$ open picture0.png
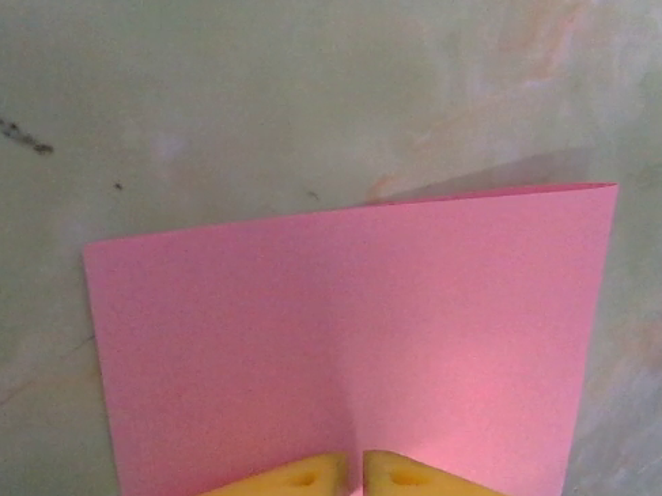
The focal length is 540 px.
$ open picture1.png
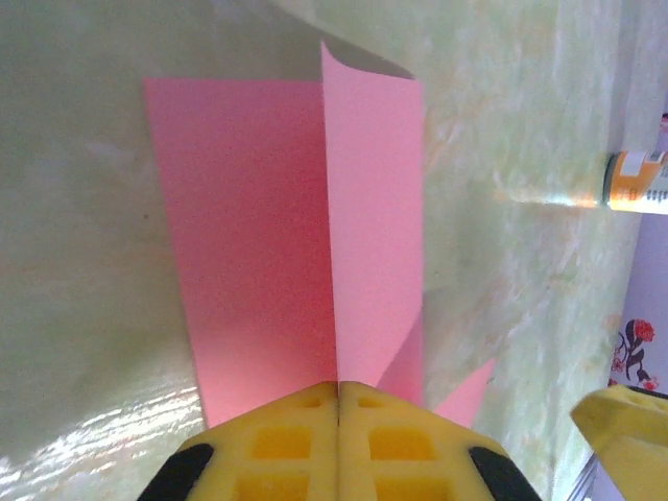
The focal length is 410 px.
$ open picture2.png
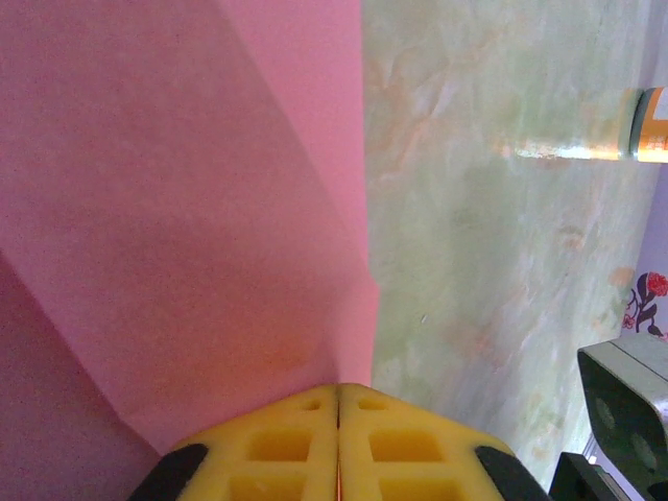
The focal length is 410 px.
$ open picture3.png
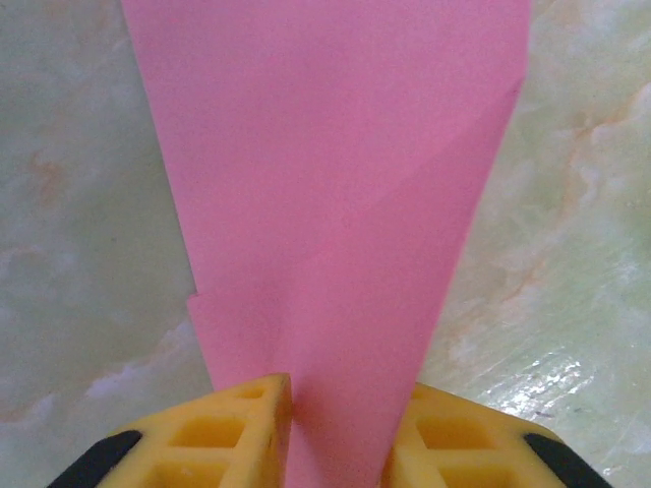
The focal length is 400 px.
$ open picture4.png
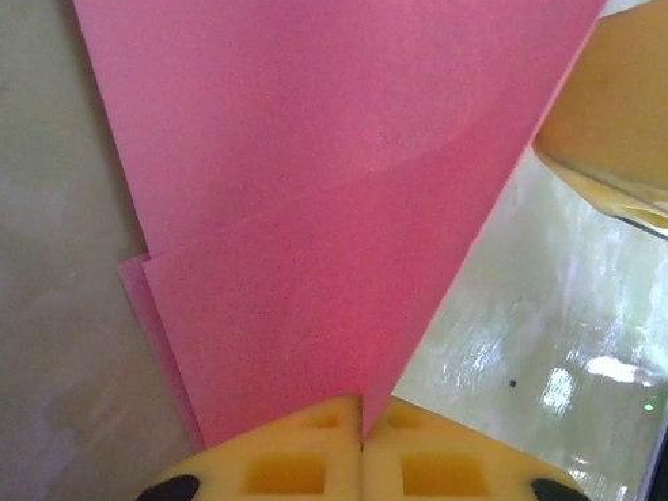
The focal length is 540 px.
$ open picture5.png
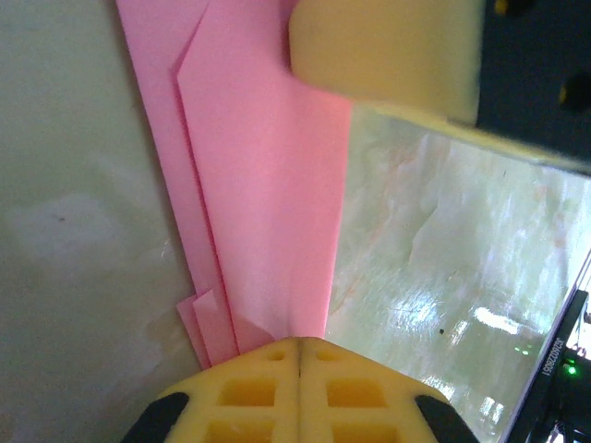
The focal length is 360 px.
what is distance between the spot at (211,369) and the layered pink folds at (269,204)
3.7cm.
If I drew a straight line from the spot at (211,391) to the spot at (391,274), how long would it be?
7.7cm.
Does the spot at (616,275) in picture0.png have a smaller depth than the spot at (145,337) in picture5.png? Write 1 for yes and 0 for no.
0
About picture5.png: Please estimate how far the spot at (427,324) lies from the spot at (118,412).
11.9cm.
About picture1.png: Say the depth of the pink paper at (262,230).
11.4cm.
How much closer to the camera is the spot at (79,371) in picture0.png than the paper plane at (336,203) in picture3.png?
4.0cm.
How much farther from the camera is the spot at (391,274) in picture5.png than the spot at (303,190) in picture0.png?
4.7cm.
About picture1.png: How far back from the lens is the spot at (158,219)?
9.3cm.
